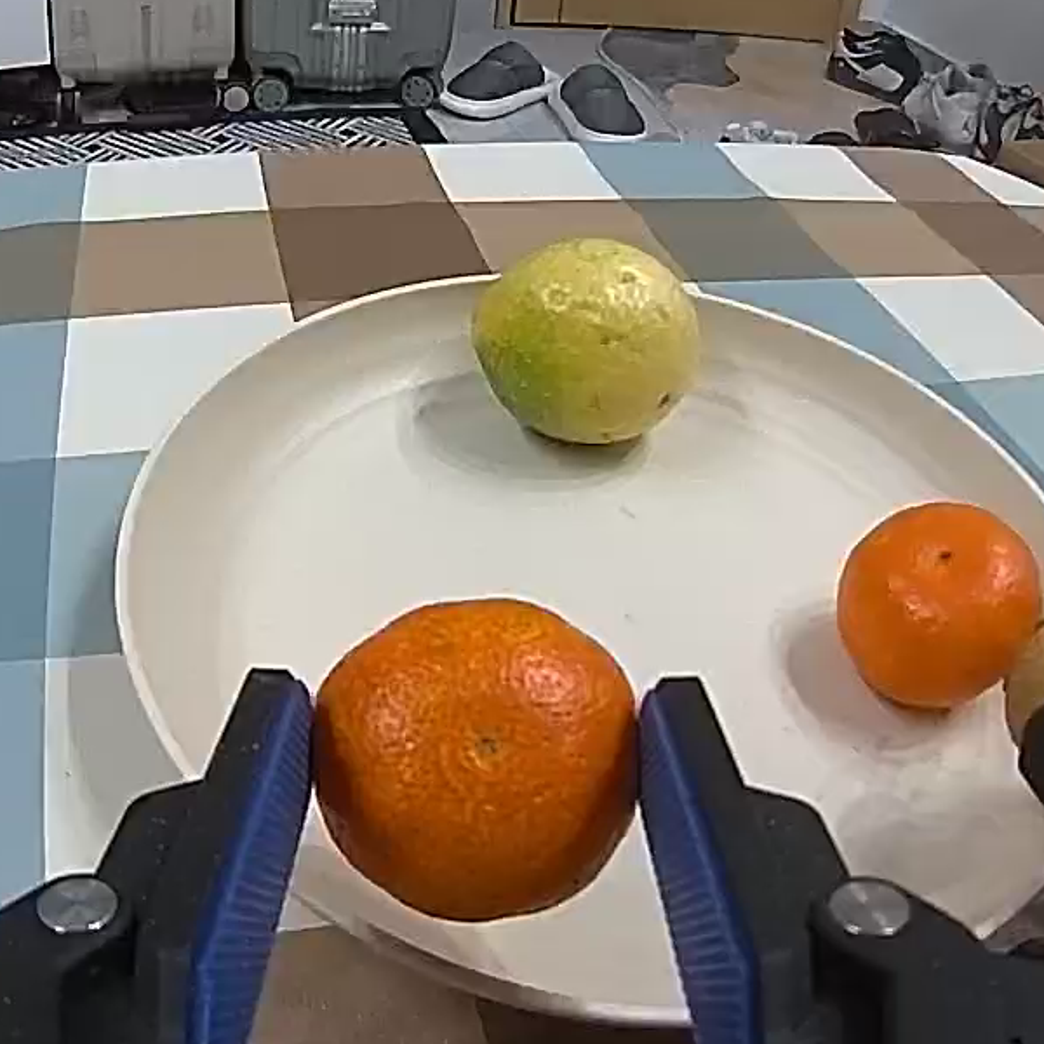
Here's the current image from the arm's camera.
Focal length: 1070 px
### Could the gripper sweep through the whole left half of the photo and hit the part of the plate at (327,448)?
yes

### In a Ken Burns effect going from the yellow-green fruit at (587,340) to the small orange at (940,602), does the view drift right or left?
right

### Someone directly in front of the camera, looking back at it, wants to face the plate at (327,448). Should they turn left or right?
right

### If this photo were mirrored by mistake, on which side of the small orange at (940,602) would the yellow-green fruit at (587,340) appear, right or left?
right

